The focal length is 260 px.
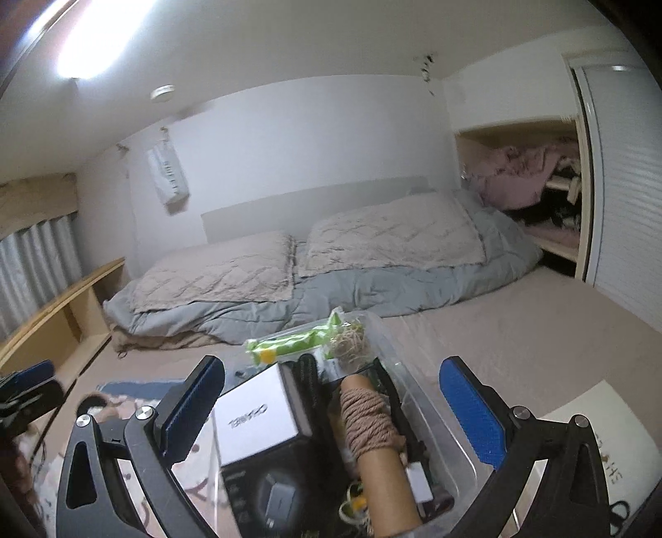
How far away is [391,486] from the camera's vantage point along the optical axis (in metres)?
0.164

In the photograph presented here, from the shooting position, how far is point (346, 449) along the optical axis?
0.230m

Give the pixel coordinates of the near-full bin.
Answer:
(430, 397)

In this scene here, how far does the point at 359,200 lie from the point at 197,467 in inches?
46.79

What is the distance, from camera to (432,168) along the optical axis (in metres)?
1.184

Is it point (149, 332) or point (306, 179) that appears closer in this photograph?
point (149, 332)

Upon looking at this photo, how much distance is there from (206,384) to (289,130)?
3.950 ft

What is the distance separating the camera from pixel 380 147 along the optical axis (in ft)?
3.641

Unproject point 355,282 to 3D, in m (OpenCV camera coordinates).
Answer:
(0.069, -0.011, 0.812)

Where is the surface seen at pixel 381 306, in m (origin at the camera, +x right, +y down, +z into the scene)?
(0.153, 0.065, 0.799)

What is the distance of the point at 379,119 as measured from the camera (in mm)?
1052

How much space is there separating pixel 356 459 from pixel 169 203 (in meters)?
1.243

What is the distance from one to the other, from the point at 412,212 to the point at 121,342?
1276 millimetres

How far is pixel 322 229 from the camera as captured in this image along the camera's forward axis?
3.157 feet

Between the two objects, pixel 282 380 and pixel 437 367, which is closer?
pixel 282 380

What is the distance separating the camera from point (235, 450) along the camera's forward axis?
21.0cm

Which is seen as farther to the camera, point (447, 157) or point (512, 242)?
point (447, 157)

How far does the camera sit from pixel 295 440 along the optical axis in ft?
0.636
